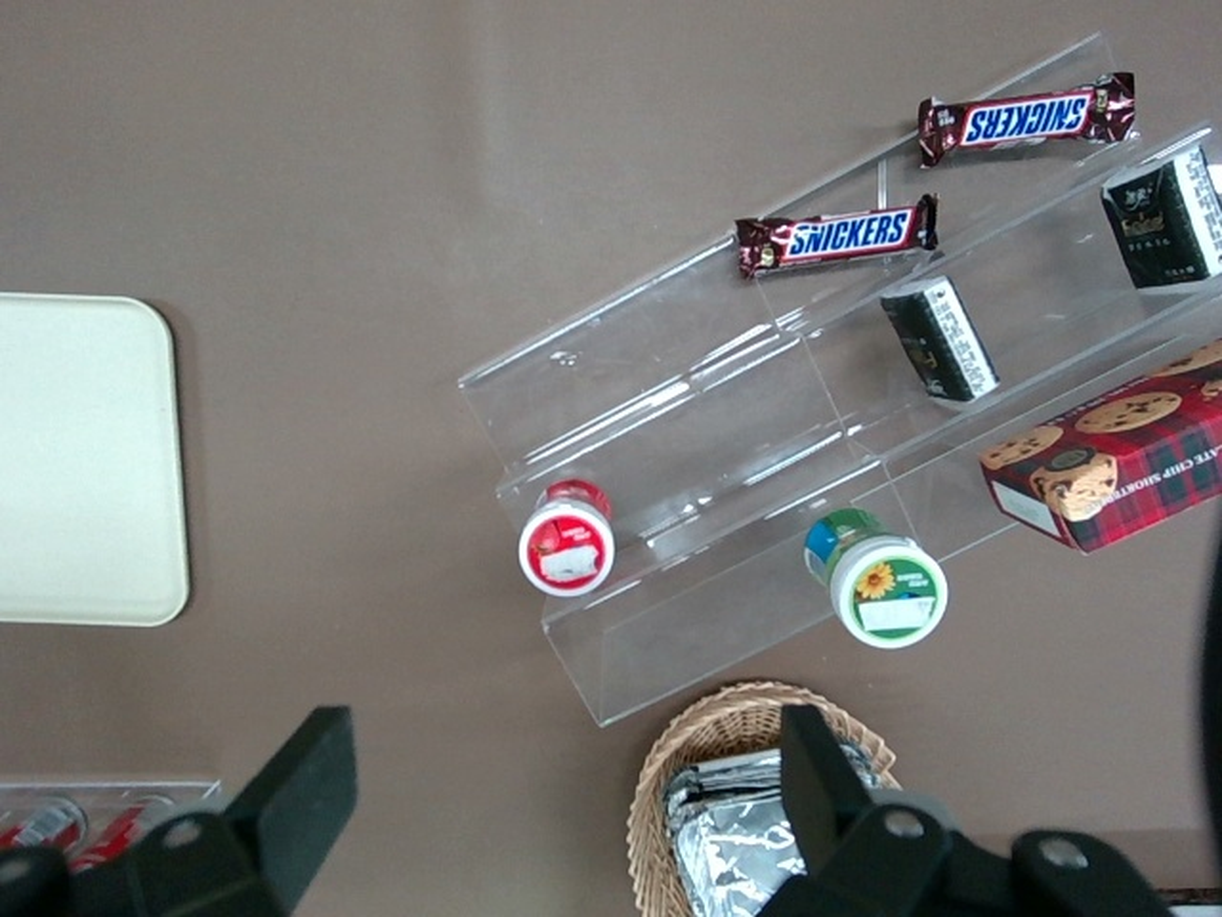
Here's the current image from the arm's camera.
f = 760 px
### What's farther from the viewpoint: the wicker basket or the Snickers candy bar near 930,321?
I'd go with the wicker basket.

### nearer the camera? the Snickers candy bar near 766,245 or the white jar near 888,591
Should be the white jar.

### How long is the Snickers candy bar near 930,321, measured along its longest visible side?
Best guess, 80 mm.

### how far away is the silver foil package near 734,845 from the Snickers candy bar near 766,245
Approximately 414 mm.

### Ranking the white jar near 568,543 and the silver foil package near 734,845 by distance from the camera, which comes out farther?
It would be the silver foil package.

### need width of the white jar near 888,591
I'd put it at 50 mm.

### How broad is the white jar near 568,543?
49 mm, roughly.

